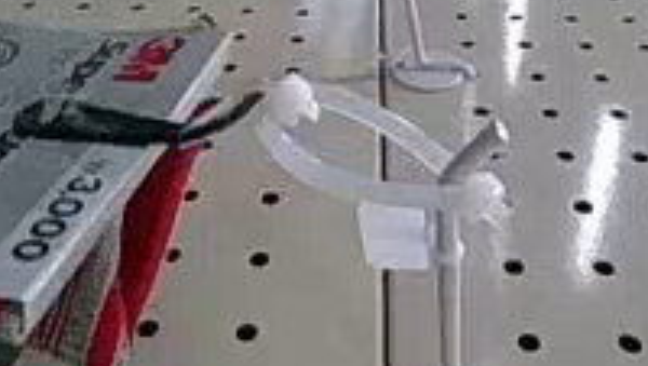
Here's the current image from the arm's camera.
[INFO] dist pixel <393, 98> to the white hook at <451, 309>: 17.1cm.
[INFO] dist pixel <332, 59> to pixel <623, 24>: 15.3cm.
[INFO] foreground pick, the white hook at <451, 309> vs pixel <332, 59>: The white hook at <451, 309>.
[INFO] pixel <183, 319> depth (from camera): 21.3cm.
